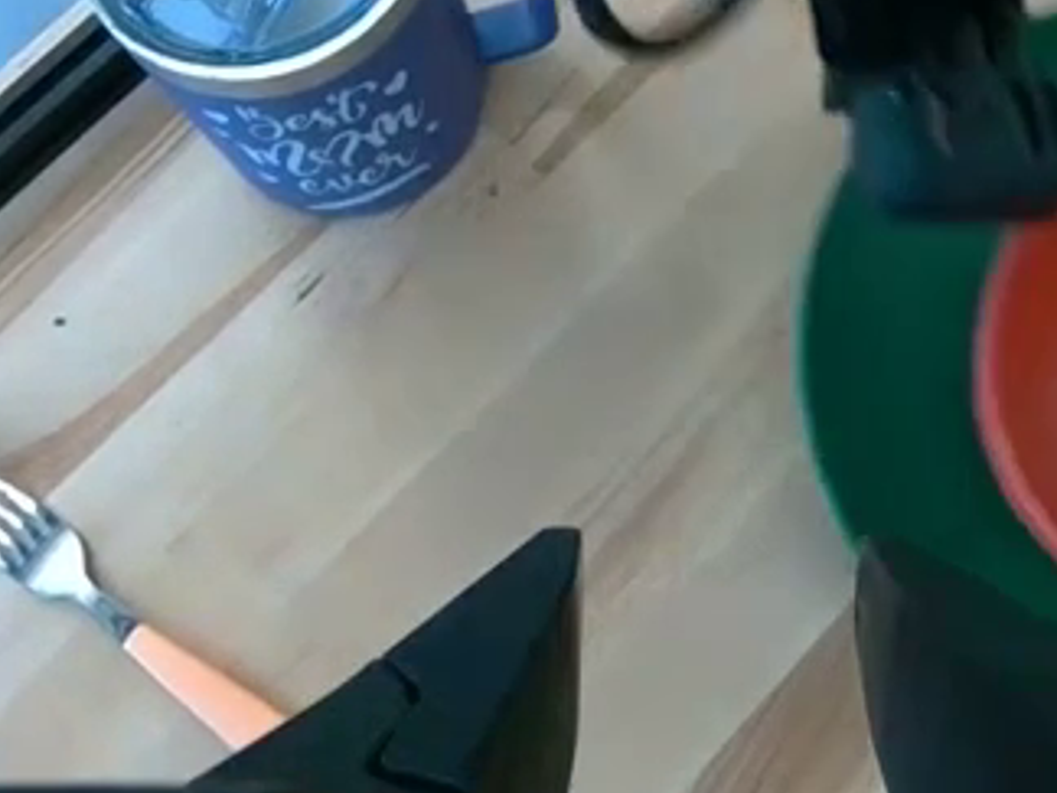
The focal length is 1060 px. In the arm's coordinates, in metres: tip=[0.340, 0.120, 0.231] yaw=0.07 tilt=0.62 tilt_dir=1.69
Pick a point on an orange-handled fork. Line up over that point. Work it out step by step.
Orange-handled fork: at (79, 598)
Spot straight below the gripper: (699, 657)
Offset right in the picture ~ -0.210 m
Offset up in the picture ~ 0.019 m
Picture right, in the arm's axes = (cos(yaw), sin(yaw)) = (cos(0.07), sin(0.07)) = (0.998, 0.070)
Picture up, in the arm's axes = (-sin(yaw), cos(yaw)) = (-0.070, 0.998)
Move = offset right * picture right + offset up * picture up = -0.210 * (0.998, 0.070) + 0.019 * (-0.070, 0.998) = (-0.211, 0.004) m
Target = tip + move = (0.340, 0.120) + (-0.211, 0.004) = (0.129, 0.124) m
Distance to move = sqrt((-0.211)**2 + 0.004**2) = 0.211 m
Lined up already (within 0.02 m)? 0.211 >= 0.02, so no
